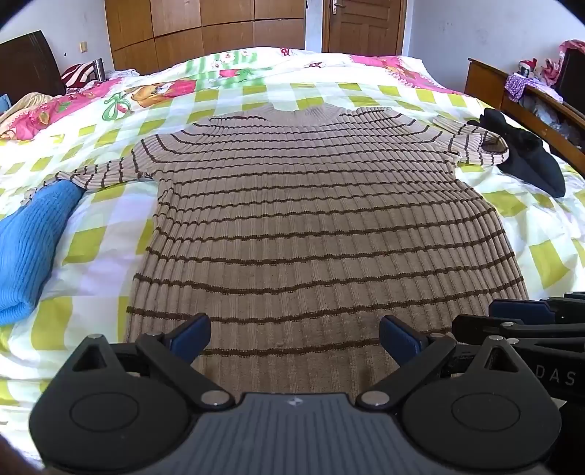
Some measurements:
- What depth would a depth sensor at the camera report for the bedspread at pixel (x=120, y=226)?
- 264 mm
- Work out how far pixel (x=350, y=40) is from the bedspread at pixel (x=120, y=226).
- 2982 mm
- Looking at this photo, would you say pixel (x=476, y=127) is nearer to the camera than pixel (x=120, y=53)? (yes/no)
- yes
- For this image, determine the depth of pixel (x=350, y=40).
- 2141 mm
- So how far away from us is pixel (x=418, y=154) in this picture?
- 357 mm
